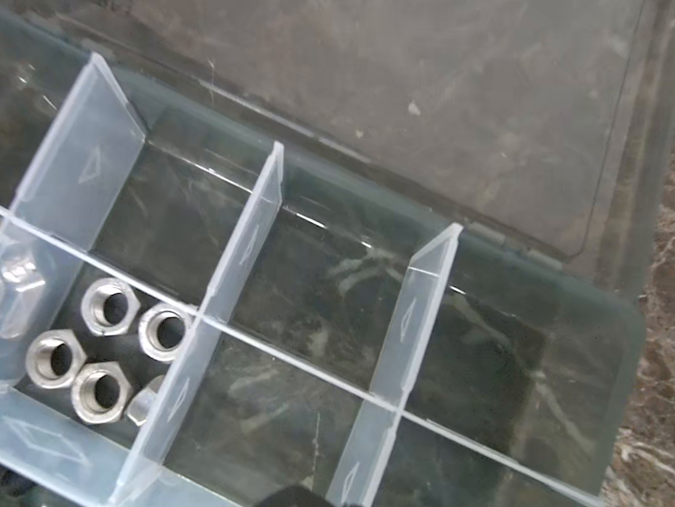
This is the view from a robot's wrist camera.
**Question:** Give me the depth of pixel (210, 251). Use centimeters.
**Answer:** 19.4 centimeters

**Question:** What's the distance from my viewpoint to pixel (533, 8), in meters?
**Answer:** 0.247 meters

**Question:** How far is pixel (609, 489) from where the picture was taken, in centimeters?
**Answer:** 19.5 centimeters

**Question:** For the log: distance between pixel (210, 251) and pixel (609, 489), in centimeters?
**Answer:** 21.0 centimeters

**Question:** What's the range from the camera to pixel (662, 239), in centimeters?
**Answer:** 22.6 centimeters

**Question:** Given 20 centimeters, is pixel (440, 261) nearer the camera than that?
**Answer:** yes

